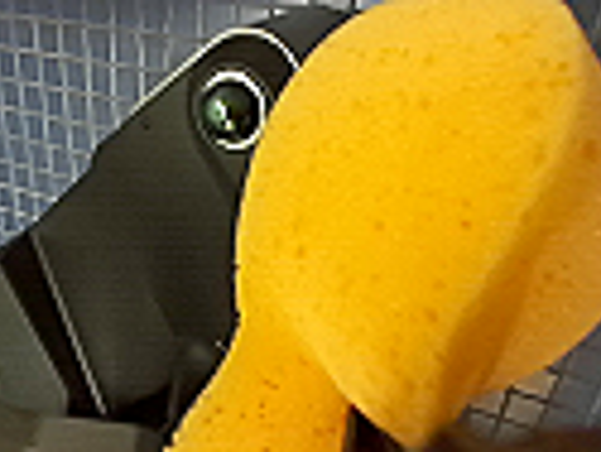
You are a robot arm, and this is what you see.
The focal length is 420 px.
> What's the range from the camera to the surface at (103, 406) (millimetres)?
I'd estimate 484 millimetres.
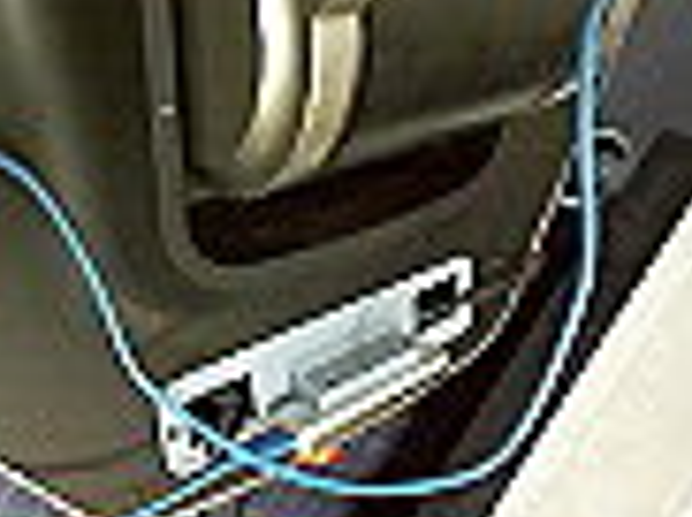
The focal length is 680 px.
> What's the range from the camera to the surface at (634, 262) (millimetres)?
I'd estimate 949 millimetres.
